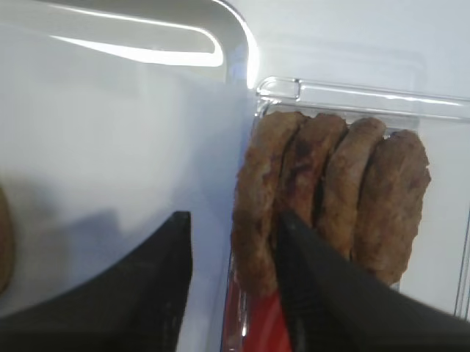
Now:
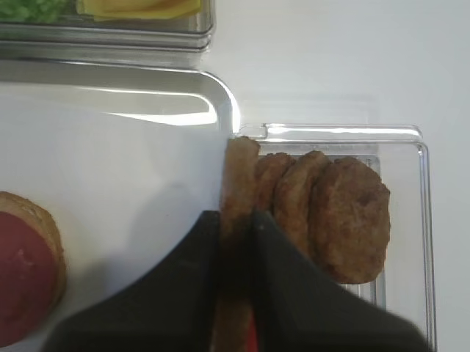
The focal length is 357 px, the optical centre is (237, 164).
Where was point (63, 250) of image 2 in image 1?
[13, 222]
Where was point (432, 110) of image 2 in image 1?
out of view
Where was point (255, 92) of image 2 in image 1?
[277, 32]
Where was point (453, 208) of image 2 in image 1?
out of view
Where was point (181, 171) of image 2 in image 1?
[173, 130]
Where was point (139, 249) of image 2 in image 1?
[114, 226]
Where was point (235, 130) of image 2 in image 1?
[249, 83]
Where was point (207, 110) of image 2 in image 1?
[212, 50]
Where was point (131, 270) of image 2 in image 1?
[102, 251]
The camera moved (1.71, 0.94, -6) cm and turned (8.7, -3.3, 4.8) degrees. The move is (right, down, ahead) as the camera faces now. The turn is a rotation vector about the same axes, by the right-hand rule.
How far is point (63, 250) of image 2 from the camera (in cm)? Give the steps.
In image 1: (13, 222)
Lens distortion: small
With the camera's turn undone = (13, 222) rotated by (-8.7, 3.3, -4.8) degrees = (40, 295)
Shift in y = 295 - 250 = 45 px
Pixels from centre = 295 - 164 = 131 px
Depth = (focal length * move down - pixels from centre * move ahead) / shift = (357 * 0.94 - 131 * (-6)) / 45 = (335.58 - (-786)) / 45 = 1121.58 / 45 = 24.9 cm
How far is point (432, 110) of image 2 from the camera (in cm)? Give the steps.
In image 1: out of view, so can't triangulate
Depth ≈ 30.9 cm
